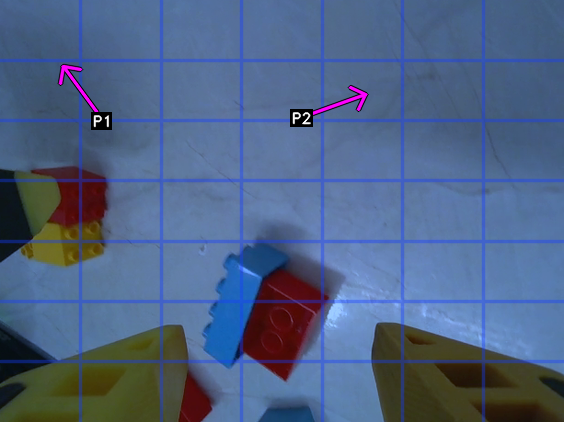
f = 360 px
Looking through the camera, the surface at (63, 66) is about 258 millimetres away.
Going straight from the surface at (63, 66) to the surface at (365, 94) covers 224 millimetres.
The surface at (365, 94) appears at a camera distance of 169 millimetres.
